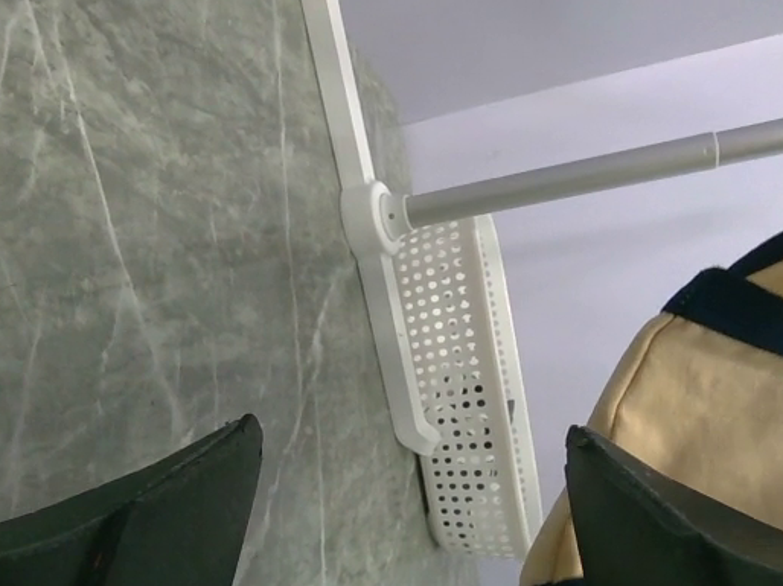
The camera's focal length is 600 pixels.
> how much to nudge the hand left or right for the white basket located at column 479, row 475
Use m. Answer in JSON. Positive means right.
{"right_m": 0.040}
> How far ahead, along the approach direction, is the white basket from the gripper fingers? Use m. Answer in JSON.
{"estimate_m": 0.165}
